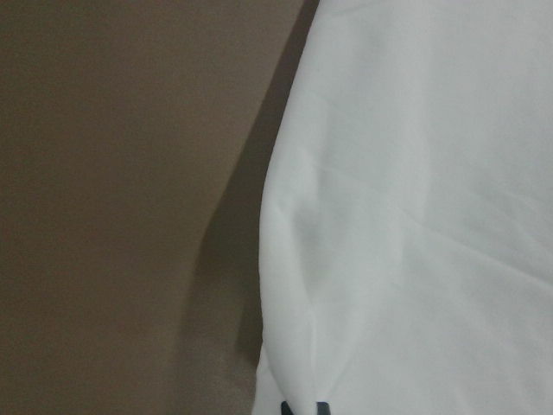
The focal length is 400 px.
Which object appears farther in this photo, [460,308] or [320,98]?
[460,308]

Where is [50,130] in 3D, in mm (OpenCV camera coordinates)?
(-92, -32, 163)

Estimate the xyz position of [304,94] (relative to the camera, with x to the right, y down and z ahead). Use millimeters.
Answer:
(13, -53, 184)

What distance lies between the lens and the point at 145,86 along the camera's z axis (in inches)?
6.72

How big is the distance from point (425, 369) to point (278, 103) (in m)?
0.152

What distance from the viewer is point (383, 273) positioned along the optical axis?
194 millimetres

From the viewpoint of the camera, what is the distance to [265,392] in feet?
0.519

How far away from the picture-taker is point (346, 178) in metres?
0.189

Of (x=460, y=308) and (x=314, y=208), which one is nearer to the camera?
(x=314, y=208)

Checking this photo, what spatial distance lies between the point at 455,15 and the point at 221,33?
0.391 feet

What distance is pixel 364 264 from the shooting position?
7.42 inches

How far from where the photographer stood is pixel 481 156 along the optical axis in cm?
21.1

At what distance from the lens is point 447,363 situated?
0.682 ft

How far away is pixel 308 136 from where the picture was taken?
0.606 feet

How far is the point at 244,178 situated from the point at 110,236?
62 millimetres

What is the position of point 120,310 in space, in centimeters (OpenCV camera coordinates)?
(-6.7, 4.3, 17.2)

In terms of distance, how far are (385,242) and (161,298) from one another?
0.108 metres

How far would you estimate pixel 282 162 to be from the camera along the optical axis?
18.1 centimetres

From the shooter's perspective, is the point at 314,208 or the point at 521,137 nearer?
the point at 314,208

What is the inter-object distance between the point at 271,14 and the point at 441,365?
0.628 ft

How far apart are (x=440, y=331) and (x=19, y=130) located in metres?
0.214
